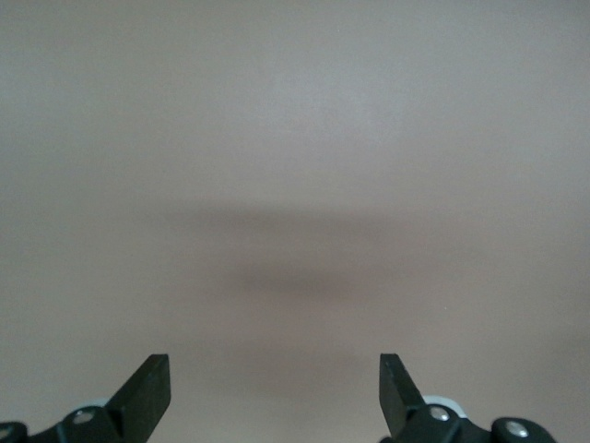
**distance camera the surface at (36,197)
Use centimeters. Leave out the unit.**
50.6

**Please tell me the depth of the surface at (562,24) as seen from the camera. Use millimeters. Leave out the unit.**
443

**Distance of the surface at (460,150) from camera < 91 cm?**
yes

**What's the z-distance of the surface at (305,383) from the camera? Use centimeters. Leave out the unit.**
55.4

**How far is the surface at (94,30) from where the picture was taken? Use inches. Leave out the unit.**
18.1

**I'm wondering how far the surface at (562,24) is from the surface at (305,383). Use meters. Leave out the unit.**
0.599

